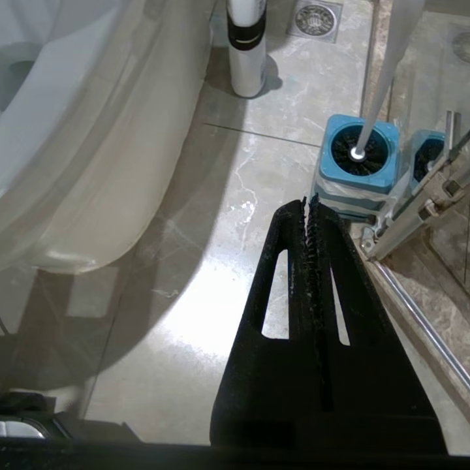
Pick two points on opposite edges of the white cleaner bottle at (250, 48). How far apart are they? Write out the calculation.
Physical size ≈ 5.2 cm
Edge pixels: (229, 48), (265, 48)
Size in the image = 265 − 229 = 36 px
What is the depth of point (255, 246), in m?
0.640
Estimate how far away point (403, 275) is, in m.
0.588
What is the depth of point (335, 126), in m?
0.537
